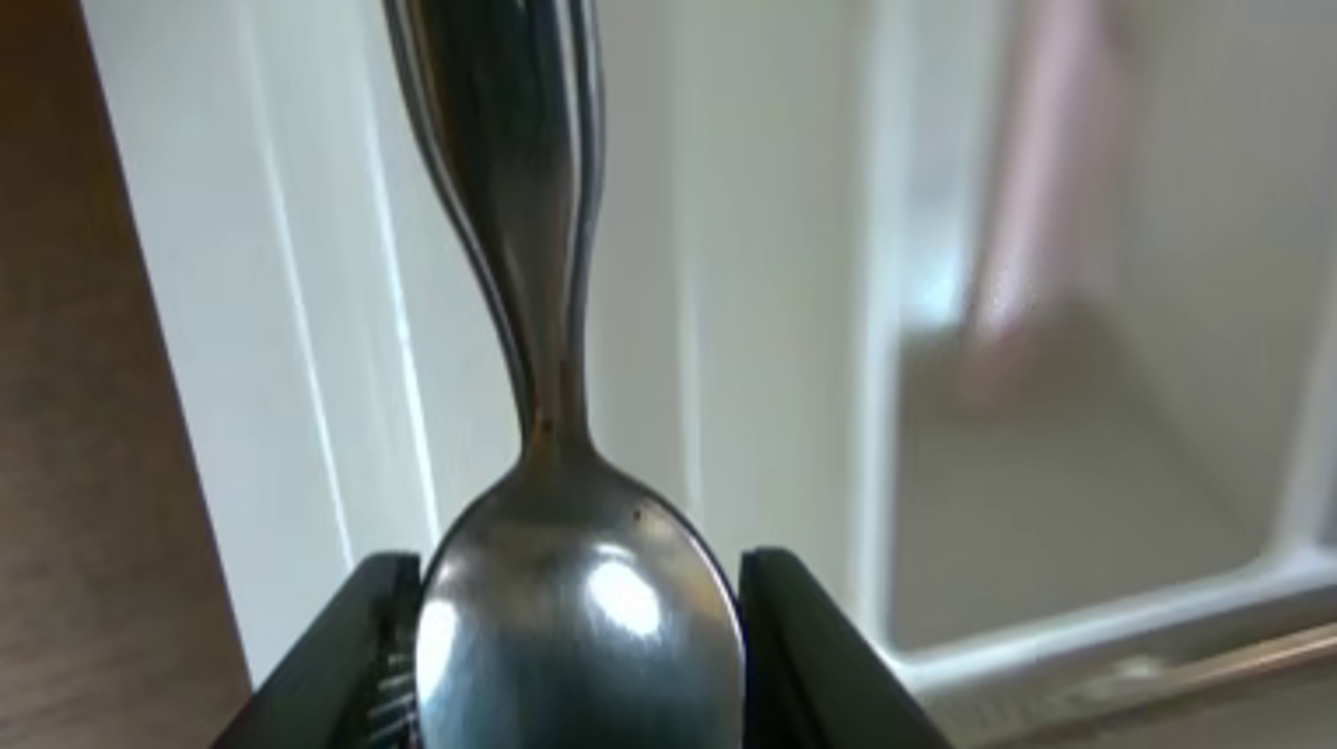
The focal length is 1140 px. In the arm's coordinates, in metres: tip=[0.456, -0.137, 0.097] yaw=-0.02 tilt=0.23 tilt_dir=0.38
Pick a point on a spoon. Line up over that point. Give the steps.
Spoon: pixel (575, 628)
Where the gripper would land: (582, 611)
Offset right in the image ≈ -0.002 m
Offset up in the image ≈ 0.005 m
Image right, in the arm's axes = (cos(yaw), sin(yaw)) = (cos(-0.02), sin(-0.02)) = (1.000, -0.020)
Image up, in the arm's axes = (-sin(yaw), cos(yaw)) = (0.020, 1.000)
Move = offset right · image right + offset up · image up = -0.002 · (1.000, -0.020) + 0.005 · (0.020, 1.000) = (-0.002, 0.005) m
Target = tip + move = (0.456, -0.137) + (-0.002, 0.005) = (0.454, -0.132) m
Distance to move = √((-0.002)² + 0.005²) = 0.005 m
Lined up before the move (within 0.02 m)? 0.005 < 0.02, so yes
